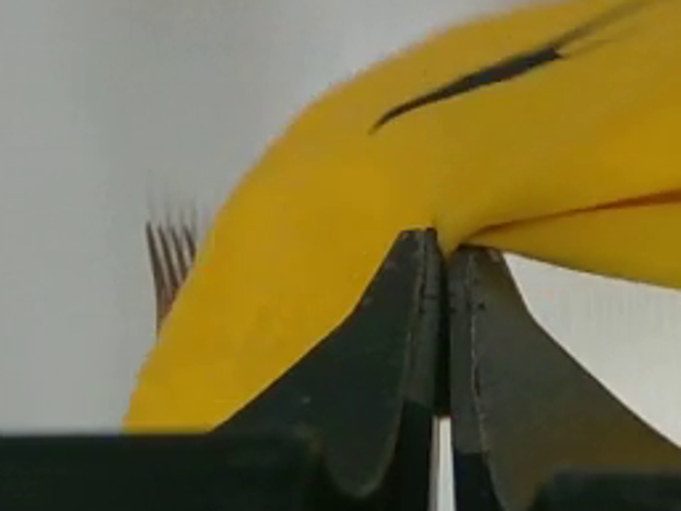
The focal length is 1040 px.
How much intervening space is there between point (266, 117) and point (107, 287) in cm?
10.0

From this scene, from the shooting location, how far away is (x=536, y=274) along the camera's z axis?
382 mm

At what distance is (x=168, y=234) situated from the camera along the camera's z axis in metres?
0.43

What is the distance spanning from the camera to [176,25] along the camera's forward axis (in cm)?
41.3

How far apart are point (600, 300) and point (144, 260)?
0.603 ft

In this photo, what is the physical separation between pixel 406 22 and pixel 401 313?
28.9cm

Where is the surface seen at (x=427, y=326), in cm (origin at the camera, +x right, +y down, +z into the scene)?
(0.9, 0.7, 10.7)

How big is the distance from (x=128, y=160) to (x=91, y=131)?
0.067 feet

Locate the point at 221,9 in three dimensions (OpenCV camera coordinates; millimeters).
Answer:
(-47, -97, 405)

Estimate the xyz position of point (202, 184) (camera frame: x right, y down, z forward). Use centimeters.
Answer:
(-5.4, -2.9, 42.0)

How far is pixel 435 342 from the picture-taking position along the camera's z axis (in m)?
0.10

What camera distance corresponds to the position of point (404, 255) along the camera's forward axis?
132mm

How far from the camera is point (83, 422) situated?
0.46 meters

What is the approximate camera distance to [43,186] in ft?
1.46

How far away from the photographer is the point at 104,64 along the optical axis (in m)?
0.43

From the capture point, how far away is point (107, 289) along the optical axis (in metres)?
0.44

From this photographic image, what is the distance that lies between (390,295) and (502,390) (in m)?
0.03
